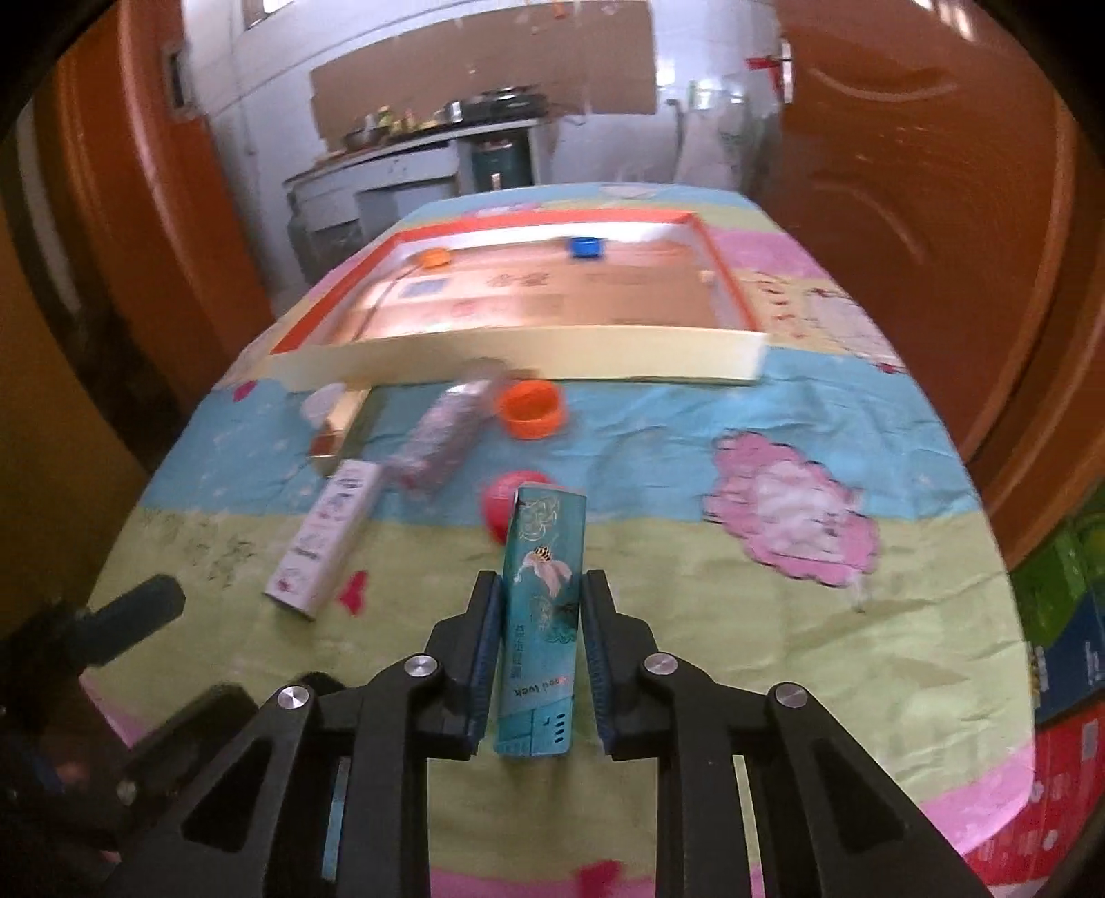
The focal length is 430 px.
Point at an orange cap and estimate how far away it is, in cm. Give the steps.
Position in the image: (531, 409)
Edges: (500, 418), (562, 401)
Apparent size = sqrt((562 - 500)^2 + (418 - 401)^2) = 64 px
Real size: about 3.0 cm
Distance = focal length * real size / apparent size = 430 * 3.0 / 64 = 20.2 cm
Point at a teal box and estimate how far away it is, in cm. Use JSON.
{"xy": [543, 566], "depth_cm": 11.7}
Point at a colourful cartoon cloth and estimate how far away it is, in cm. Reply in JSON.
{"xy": [795, 525], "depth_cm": 15.0}
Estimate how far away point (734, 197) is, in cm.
51.1
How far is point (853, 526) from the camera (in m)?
0.145
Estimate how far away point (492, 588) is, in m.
0.110
